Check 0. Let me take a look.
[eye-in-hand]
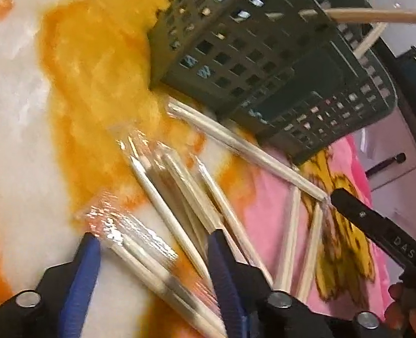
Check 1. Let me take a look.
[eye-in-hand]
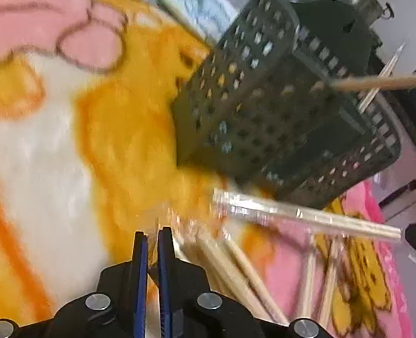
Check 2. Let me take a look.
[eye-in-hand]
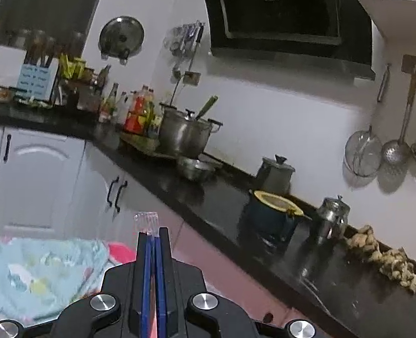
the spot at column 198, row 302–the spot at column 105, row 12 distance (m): 2.084
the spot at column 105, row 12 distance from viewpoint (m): 1.754
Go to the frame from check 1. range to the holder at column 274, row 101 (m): 0.183
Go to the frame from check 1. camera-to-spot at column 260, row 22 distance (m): 0.177
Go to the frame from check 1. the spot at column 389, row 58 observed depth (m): 1.194
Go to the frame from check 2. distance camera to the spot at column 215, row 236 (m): 0.711
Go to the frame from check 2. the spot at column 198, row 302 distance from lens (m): 0.076
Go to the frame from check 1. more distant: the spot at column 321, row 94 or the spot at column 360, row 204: spot at column 360, row 204
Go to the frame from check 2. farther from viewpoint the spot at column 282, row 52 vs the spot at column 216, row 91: spot at column 216, row 91
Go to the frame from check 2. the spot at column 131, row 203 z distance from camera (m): 1.049
